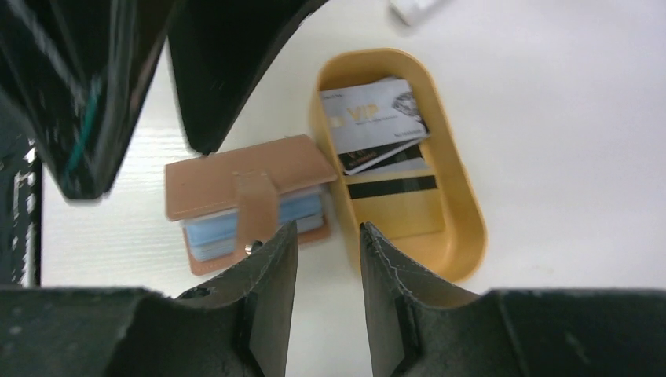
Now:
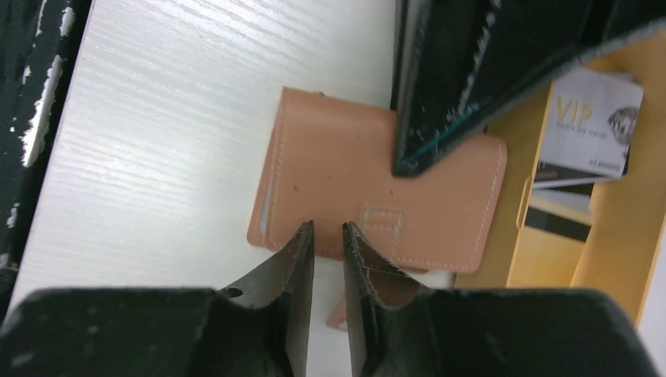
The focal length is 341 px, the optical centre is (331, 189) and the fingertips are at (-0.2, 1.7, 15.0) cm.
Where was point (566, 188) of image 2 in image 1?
[394, 159]
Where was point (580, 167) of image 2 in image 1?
[391, 141]
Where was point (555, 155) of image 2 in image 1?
[367, 142]
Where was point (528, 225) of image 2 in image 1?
[382, 194]
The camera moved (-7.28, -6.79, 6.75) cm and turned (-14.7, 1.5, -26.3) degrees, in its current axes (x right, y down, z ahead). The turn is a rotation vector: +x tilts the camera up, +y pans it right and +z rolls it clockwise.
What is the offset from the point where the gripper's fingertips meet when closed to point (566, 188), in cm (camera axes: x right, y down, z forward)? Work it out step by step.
In image 1: (394, 159)
Lens distortion: small
Without the rotation = (394, 159) rotated by (14.7, -1.5, 26.3) degrees = (415, 102)
Disparity in x = 415 - 566 = -151 px
Pixels from centre = 415 - 331 = 84 px
Depth = (focal length * move right - pixels from centre * move ahead) / disparity = (341 * (-7.28) - 84 * 6.75) / (-151) = (-2482.48 - 567) / (-151) = -3049.48 / (-151) = 20.2 cm
Right of the camera ~ 14.1 cm
Down from the camera ~ 0.0 cm
Offset = (right, down, depth) - fingertips = (14.1, 0.0, 20.2) - (-0.2, 1.7, 15.0) = (14.3, -1.7, 5.2) cm
Would closing now pinch that exact spot? no
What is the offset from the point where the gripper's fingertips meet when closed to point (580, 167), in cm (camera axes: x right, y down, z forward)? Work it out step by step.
In image 1: (391, 141)
Lens distortion: small
Without the rotation = (391, 141) rotated by (14.7, -1.5, 26.3) degrees = (422, 83)
Disparity in x = 422 - 580 = -158 px
Pixels from centre = 422 - 331 = 91 px
Depth = (focal length * move right - pixels from centre * move ahead) / disparity = (341 * (-7.28) - 91 * 6.75) / (-158) = (-2482.48 - 614.25) / (-158) = -3096.73 / (-158) = 19.6 cm
Right of the camera ~ 14.5 cm
Down from the camera ~ -1.3 cm
Offset = (right, down, depth) - fingertips = (14.5, -1.3, 19.6) - (-0.2, 1.7, 15.0) = (14.7, -3.0, 4.6) cm
Would closing now pinch that exact spot? no
